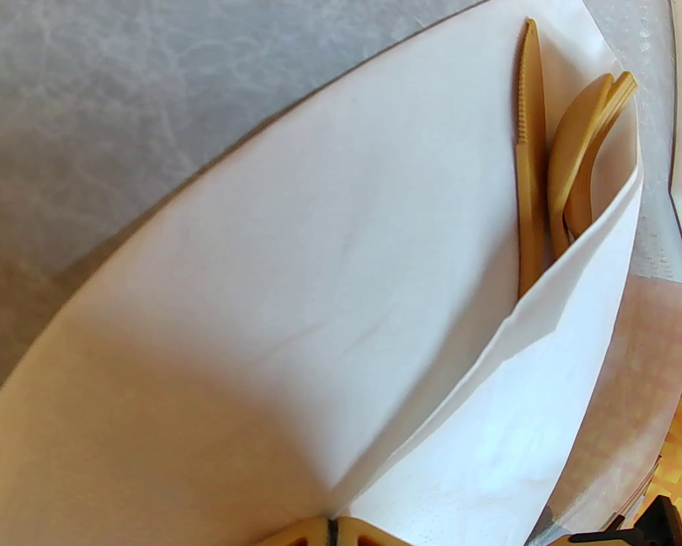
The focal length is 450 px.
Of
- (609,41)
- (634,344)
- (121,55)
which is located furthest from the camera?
(634,344)

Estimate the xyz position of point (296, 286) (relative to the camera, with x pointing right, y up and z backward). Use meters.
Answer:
(-0.007, -0.002, -0.071)

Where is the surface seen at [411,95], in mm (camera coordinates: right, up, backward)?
(13, 33, -78)

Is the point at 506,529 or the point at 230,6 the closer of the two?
the point at 230,6

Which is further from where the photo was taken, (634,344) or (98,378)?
(634,344)

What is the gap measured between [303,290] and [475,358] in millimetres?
49

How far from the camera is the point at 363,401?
0.082 metres

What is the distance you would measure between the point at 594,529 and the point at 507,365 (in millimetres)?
338

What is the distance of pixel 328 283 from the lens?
0.242 ft

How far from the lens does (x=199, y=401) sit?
64 mm

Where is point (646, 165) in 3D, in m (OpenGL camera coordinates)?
(0.148, 0.055, -0.170)

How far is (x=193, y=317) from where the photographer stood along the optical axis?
62mm

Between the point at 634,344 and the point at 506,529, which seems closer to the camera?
the point at 506,529

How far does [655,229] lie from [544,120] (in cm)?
15.1

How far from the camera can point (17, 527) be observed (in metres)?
0.047

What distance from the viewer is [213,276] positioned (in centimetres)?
6.3

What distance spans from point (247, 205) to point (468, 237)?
49 mm

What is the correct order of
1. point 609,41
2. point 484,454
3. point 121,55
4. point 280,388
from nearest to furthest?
1. point 121,55
2. point 280,388
3. point 484,454
4. point 609,41

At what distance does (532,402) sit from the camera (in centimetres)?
11.8

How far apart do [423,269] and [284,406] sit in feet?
0.120

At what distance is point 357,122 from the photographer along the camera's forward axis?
0.072 m

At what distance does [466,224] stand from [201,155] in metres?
0.056

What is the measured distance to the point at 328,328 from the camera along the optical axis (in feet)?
0.247
